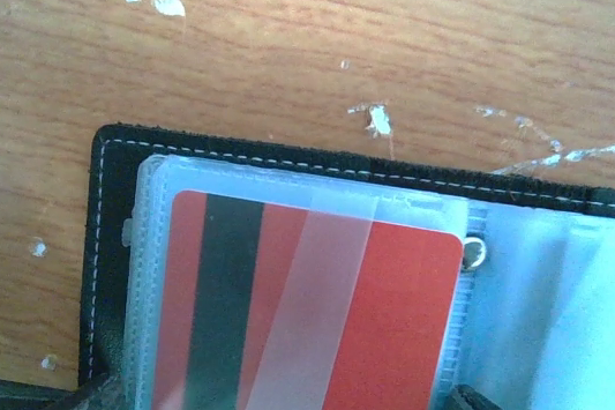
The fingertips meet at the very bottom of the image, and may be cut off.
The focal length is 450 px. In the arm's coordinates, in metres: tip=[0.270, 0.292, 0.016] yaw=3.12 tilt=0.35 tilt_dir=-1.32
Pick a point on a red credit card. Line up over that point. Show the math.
Red credit card: pixel (304, 318)
Going straight down, the gripper lands at: (289, 400)
Gap right in the picture ≈ 0.005 m
Gap up in the picture ≈ 0.020 m
Picture right, in the arm's axes = (cos(yaw), sin(yaw)) = (cos(3.12), sin(3.12)) = (-1.000, 0.022)
Picture up, in the arm's axes = (-sin(yaw), cos(yaw)) = (-0.022, -1.000)
Move = gap right × picture right + gap up × picture up = 0.005 × (-1.000, 0.022) + 0.020 × (-0.022, -1.000) = (-0.005, -0.020) m
Target = tip + move = (0.270, 0.292) + (-0.005, -0.020) = (0.265, 0.272) m
Distance to move = √((-0.005)² + (-0.020)²) = 0.021 m
Already lined up (within 0.02 m)? 0.021 ≥ 0.02, so no
